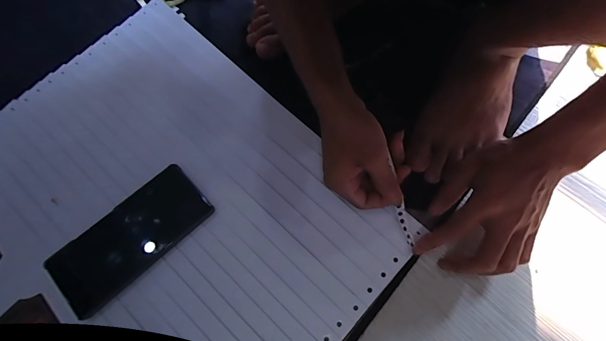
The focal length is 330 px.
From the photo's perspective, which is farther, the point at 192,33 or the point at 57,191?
the point at 192,33

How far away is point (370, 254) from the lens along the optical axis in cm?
35.7

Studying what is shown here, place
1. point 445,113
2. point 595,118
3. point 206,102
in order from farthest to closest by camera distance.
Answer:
point 206,102 > point 445,113 > point 595,118

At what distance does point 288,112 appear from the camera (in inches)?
16.28

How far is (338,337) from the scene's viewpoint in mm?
331

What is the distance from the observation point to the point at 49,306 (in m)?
0.358

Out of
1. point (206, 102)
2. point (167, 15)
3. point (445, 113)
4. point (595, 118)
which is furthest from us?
point (167, 15)

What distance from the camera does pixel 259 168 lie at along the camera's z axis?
0.395 m

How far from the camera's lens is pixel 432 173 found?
0.381 m

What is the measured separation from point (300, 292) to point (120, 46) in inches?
15.80

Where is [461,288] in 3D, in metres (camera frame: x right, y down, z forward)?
(0.168, 0.125, 0.351)

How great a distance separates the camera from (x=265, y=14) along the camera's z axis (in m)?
0.441

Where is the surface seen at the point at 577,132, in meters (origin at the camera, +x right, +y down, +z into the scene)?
(0.246, -0.035, 0.298)

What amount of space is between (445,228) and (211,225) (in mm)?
250

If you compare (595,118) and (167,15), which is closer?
(595,118)

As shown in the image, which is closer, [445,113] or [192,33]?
[445,113]

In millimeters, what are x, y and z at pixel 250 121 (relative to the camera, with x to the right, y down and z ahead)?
(-66, -62, 416)

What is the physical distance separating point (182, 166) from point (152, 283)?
13.1 centimetres

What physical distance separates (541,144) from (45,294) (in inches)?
20.86

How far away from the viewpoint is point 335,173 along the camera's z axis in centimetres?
32.9

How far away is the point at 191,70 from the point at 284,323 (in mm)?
330

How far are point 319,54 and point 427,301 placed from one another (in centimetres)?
27.7

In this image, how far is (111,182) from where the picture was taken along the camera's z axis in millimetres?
394
